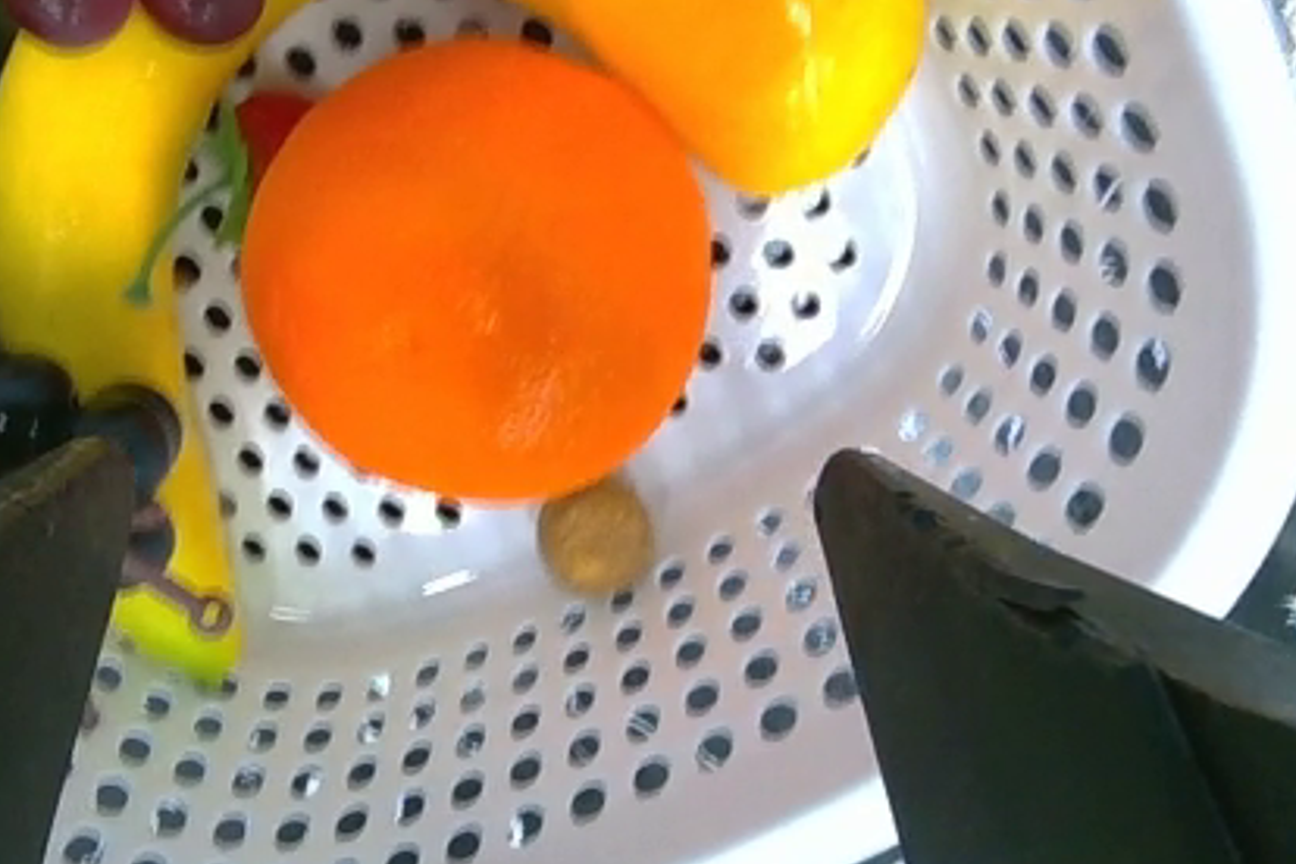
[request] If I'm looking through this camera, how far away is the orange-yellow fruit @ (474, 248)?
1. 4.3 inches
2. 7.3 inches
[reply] 2
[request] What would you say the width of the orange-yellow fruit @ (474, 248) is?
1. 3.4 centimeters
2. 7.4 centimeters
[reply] 2
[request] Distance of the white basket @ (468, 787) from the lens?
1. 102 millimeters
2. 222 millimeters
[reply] 2
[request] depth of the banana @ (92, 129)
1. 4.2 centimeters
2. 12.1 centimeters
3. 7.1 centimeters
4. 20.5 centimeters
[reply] 4
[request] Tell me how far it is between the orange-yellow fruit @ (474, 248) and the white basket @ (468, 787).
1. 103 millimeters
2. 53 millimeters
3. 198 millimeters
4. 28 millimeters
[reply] 1
